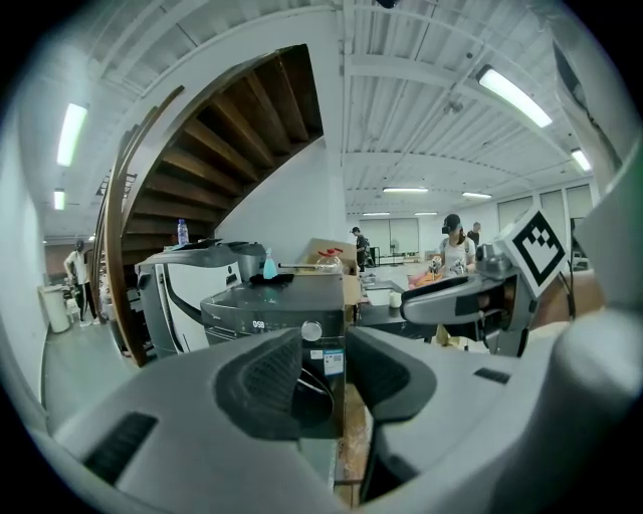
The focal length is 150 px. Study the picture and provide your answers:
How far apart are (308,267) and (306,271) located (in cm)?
16.3

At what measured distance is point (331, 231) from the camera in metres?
1.913

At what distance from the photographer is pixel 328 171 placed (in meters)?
1.793

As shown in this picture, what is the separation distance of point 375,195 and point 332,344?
4.384m

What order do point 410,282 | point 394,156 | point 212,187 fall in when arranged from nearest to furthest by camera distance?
point 212,187, point 394,156, point 410,282

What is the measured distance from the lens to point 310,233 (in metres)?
1.903

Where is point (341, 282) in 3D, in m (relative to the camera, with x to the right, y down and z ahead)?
(0.094, 0.147, 0.773)

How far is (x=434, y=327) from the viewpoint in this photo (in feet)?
2.583

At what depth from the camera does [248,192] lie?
1793mm

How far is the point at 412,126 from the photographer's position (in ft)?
4.963

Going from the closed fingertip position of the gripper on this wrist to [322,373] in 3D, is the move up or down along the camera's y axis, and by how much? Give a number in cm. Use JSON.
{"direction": "down", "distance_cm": 36.8}

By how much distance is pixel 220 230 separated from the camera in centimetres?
189.3

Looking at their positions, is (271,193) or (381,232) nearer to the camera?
(271,193)

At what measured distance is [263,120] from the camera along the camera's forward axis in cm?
107.3

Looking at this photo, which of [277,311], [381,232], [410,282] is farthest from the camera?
[381,232]

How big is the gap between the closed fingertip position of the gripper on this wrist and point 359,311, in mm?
1024

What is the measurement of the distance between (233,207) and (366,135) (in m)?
2.133

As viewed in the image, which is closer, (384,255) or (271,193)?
(271,193)

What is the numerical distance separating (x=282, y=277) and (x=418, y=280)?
9.099 ft

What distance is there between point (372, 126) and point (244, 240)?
7.595 feet

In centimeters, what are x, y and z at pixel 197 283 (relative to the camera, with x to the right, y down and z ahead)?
(-68.7, 16.1, 68.5)

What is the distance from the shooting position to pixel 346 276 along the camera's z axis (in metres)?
1.111

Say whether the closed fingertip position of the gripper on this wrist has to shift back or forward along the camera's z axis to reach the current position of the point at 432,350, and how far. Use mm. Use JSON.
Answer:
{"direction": "back", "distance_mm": 49}

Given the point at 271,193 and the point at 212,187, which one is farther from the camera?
the point at 271,193

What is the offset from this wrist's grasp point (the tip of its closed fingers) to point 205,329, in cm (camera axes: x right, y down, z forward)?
(-51.2, 27.2, 40.5)

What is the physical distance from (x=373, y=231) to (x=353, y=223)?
0.767 meters

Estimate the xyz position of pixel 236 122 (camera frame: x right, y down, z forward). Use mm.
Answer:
(-701, -1071, 899)
